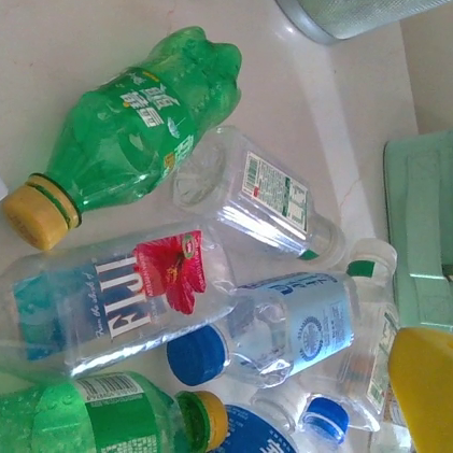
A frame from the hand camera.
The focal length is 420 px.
In the wrist camera image, the vertical offset of the green bottle @ (x=147, y=130) from the gripper's pointing line is one centimetre up.
With respect to the fingers, the green bottle @ (x=147, y=130) is located on the left.
The approach-axis offset between the TCP and the green bottle @ (x=147, y=130) is thirteen centimetres.
